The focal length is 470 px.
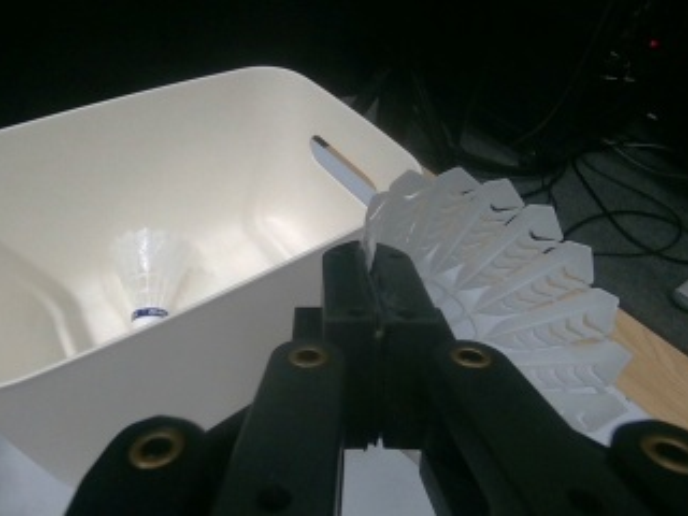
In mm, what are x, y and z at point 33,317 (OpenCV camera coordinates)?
(-228, 43, 328)

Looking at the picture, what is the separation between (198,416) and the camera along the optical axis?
0.268 m

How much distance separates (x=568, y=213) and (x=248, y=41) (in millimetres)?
1112

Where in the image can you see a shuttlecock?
(506, 291)

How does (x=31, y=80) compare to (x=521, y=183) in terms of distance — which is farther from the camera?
(x=521, y=183)

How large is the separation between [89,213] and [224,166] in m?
0.112

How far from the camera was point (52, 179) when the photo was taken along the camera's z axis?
302 mm

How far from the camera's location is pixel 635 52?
5.441 ft

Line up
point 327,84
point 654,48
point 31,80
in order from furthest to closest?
point 654,48 > point 327,84 > point 31,80

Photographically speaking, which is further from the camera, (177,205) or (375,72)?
(375,72)

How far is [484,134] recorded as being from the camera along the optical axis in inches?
63.73

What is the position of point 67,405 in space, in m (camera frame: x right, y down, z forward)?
(-0.117, 0.062, 0.189)

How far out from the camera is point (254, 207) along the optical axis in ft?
1.401

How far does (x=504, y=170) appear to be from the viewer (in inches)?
64.31

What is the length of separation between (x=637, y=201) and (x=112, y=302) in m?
1.696

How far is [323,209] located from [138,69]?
3.422 ft

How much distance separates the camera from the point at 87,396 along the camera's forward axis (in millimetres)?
192

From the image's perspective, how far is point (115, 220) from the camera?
1.153 feet
